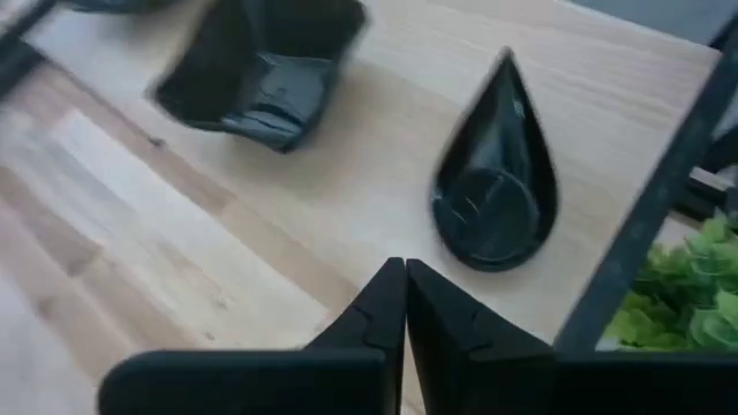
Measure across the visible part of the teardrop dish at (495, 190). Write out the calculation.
True size: about 4.8 cm
Opposite edges: (453, 140), (557, 192)
Apparent size = sqrt((557 - 453)^2 + (192 - 140)^2) = 116 px
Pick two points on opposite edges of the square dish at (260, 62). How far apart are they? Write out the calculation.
True size: about 8.0 cm
Opposite edges: (197, 29), (331, 90)
Apparent size = sqrt((331 - 197)^2 + (90 - 29)^2) = 147 px
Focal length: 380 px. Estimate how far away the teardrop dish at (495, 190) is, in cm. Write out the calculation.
Depth = focal length * true size / apparent size = 380 * 4.8 / 116 = 15.7 cm
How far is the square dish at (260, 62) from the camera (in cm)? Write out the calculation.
Depth = focal length * true size / apparent size = 380 * 8.0 / 147 = 20.7 cm
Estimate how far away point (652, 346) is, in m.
0.186
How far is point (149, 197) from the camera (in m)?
0.392
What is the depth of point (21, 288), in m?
0.381
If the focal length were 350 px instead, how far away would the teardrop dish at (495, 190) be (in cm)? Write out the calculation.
Depth = focal length * true size / apparent size = 350 * 4.8 / 116 = 14.5 cm
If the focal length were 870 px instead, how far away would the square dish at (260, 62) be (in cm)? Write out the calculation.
Depth = focal length * true size / apparent size = 870 * 8.0 / 147 = 47.3 cm
